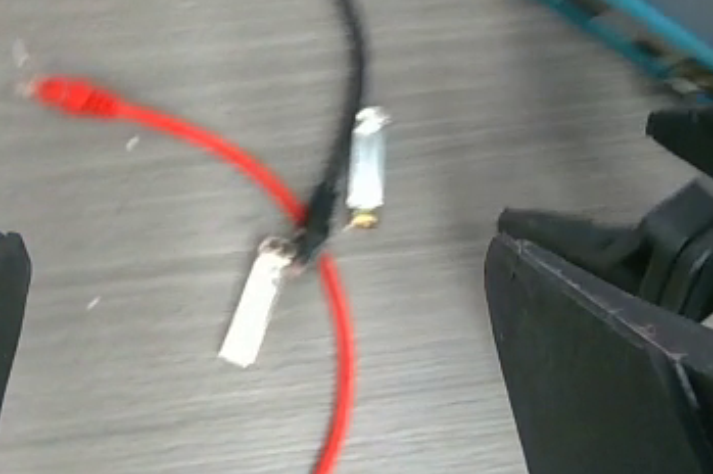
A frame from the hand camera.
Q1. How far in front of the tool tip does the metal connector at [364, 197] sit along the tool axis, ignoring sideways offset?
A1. Around 13.2 centimetres forward.

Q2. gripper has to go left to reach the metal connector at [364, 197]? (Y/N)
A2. N.

